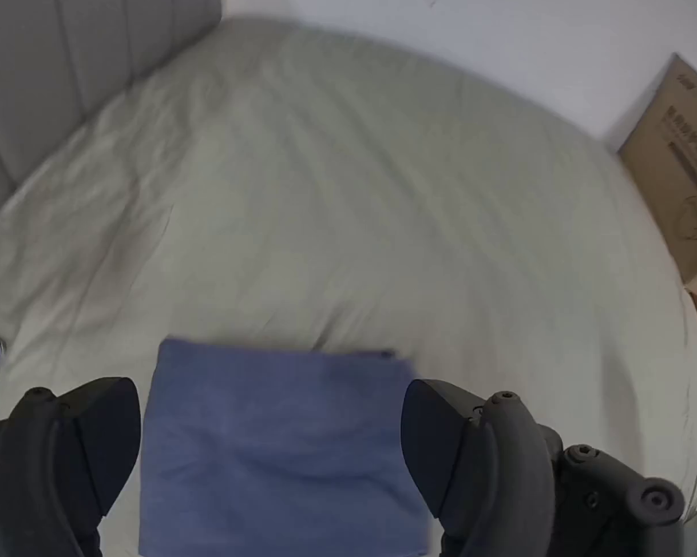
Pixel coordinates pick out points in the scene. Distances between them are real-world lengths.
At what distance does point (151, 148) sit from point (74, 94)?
0.613 feet

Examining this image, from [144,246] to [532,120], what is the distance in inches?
37.21

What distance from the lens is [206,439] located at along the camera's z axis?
0.211m

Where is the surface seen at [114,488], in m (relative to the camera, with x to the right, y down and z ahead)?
(-0.063, 0.066, 0.067)

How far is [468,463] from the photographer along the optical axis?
0.242ft

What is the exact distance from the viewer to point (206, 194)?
0.344 m

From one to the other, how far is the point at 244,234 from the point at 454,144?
1.355 ft

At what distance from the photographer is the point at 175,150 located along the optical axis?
0.366 metres

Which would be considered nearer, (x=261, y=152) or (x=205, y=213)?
(x=205, y=213)

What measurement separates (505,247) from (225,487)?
0.434 m

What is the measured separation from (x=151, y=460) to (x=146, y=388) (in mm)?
67

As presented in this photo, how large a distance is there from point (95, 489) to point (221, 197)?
1.117 feet

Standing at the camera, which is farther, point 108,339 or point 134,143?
point 134,143

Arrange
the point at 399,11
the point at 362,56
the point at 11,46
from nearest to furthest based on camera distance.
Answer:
1. the point at 11,46
2. the point at 362,56
3. the point at 399,11

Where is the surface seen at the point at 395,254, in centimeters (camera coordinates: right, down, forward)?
(5.5, -2.6, 37.6)

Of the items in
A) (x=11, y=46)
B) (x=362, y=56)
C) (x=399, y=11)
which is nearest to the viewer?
(x=11, y=46)

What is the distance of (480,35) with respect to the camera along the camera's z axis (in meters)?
0.751

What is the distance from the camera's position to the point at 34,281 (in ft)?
0.755

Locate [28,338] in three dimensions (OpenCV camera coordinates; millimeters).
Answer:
(-297, 73, 204)

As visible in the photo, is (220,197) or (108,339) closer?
(108,339)

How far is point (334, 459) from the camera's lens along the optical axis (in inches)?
8.95

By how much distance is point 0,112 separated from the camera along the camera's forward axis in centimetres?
19.3

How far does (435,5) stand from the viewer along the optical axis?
2.271 ft
